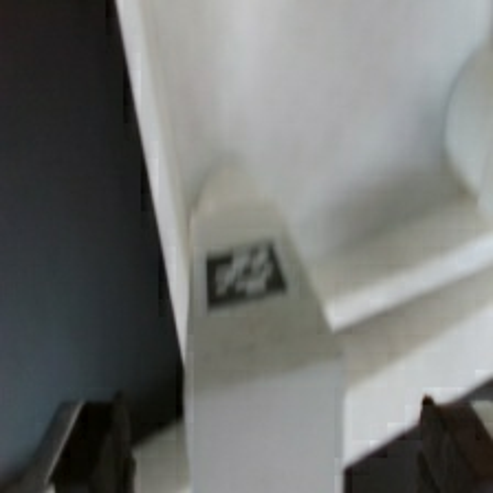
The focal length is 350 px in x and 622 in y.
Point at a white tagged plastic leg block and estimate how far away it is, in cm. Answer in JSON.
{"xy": [265, 403], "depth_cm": 7.0}
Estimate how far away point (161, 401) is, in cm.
17.5
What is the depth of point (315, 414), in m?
0.072
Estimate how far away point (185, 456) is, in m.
0.164
